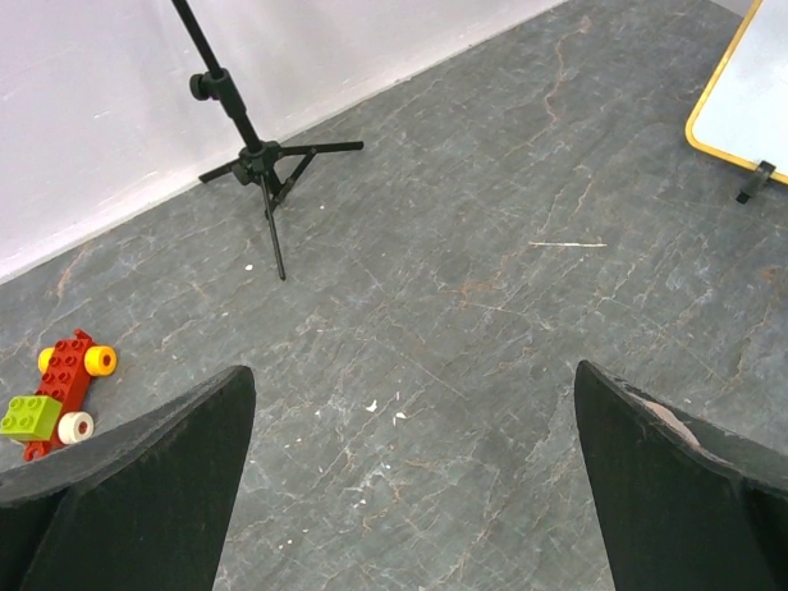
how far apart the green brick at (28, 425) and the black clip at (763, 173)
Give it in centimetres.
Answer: 65.1 centimeters
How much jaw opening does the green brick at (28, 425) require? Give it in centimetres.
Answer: 3.9 centimeters
